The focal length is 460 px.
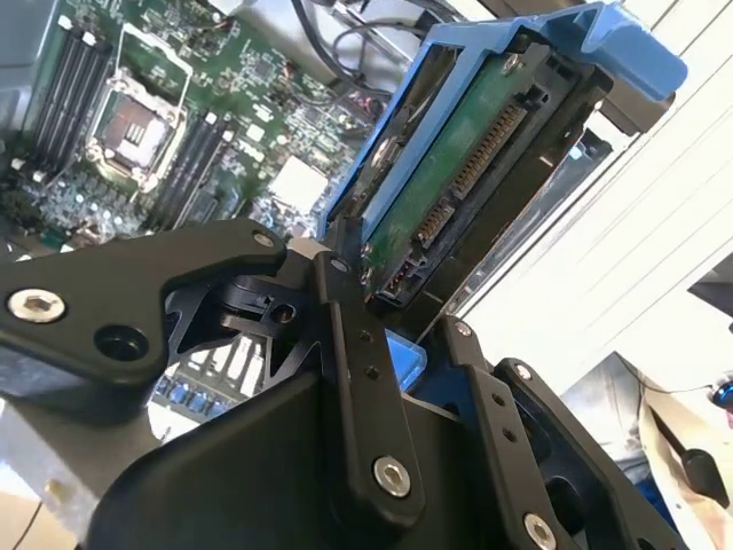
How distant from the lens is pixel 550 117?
104 millimetres

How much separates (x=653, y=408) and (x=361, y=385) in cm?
129.7

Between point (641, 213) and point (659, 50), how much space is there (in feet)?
1.623

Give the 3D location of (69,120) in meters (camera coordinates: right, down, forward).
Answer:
(-0.293, -0.151, 0.445)

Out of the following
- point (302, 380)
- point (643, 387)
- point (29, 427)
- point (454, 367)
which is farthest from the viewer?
point (643, 387)

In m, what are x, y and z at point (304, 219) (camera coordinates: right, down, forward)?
(-0.065, -0.057, 0.490)

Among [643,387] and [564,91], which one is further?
[643,387]

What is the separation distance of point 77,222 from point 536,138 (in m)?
0.528

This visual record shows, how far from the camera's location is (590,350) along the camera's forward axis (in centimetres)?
62.2

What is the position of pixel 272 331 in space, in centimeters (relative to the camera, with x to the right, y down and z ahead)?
(-2.2, 1.4, 11.0)

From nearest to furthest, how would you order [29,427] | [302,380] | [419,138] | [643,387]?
[29,427]
[302,380]
[419,138]
[643,387]

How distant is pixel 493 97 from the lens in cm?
11.4

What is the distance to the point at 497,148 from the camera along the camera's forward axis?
0.109 m

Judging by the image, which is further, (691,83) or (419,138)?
(691,83)

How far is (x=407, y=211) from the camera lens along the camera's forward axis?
0.133m

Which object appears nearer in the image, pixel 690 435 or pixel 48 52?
pixel 48 52

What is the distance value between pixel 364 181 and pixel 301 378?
11.3 centimetres

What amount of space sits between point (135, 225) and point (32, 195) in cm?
10.9

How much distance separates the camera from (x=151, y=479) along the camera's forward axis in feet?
0.187

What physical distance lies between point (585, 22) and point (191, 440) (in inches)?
4.36

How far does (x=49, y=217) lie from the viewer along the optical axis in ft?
1.613

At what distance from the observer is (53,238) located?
0.498 metres

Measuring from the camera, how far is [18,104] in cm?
42.3
